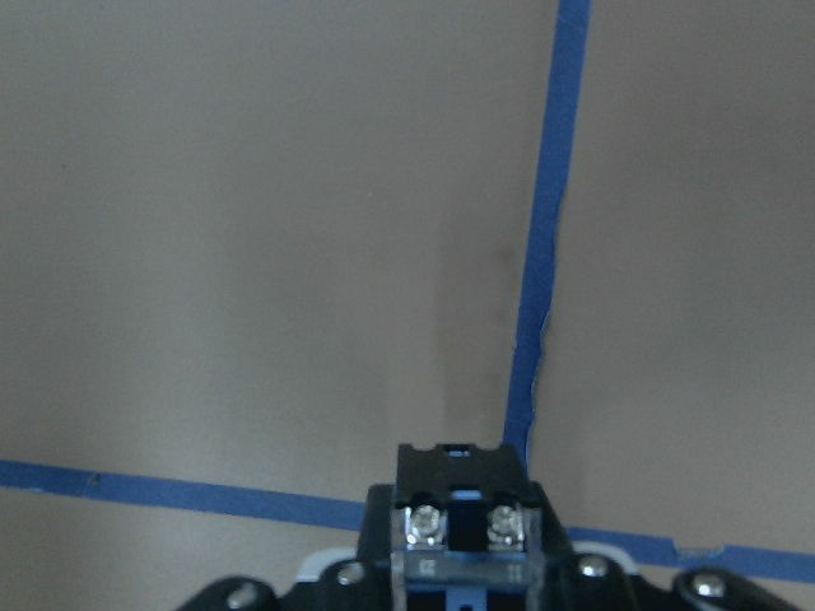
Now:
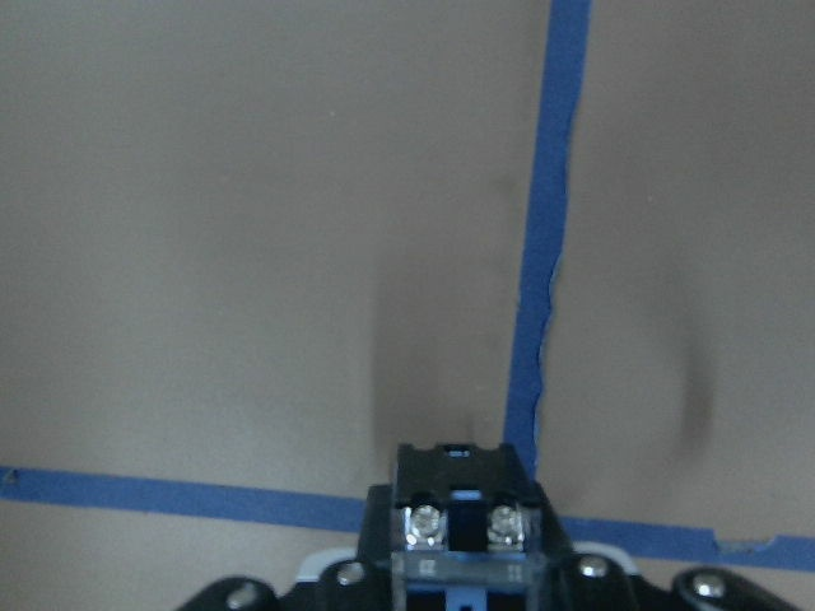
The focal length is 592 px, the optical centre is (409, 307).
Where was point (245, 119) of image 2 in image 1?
[300, 196]
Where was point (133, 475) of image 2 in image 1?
[197, 480]
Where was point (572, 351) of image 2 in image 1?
[557, 388]
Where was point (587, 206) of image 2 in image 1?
[571, 273]
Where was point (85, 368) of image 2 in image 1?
[163, 391]
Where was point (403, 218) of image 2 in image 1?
[423, 278]
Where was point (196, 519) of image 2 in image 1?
[247, 518]
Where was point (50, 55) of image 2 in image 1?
[148, 142]
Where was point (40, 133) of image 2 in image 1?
[137, 202]
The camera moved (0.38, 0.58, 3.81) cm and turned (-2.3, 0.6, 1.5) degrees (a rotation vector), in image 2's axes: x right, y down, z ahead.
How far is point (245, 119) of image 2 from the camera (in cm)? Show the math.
Same point in image 1: (300, 196)
Lens distortion: small
Corrected for the turn = (300, 196) rotated by (2.3, -0.6, -1.5) degrees = (289, 174)
Disparity in y = 174 − 119 = 55 px
Pixels from centre = 174 − 307 = -133 px
Depth = (focal length × move down − pixels from centre × move ahead) ÷ disparity = (592 × 0.58 − (-133) × 3.81) ÷ 55 = (343.36 − (-506.73)) ÷ 55 = 850.09 ÷ 55 = 15.5 cm
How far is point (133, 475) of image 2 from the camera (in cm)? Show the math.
Same point in image 1: (197, 480)
Lens distortion: small
Corrected for the turn = (197, 480) rotated by (2.3, -0.6, -1.5) degrees = (197, 461)
Disparity in x = 197 − 133 = 64 px
Pixels from centre = 197 − 409 = -212 px
Depth = (focal length × move right − pixels from centre × move ahead) ÷ disparity = (592 × 0.38 − (-212) × 3.81) ÷ 64 = (224.96 − (-807.72)) ÷ 64 = 1032.68 ÷ 64 = 16.1 cm
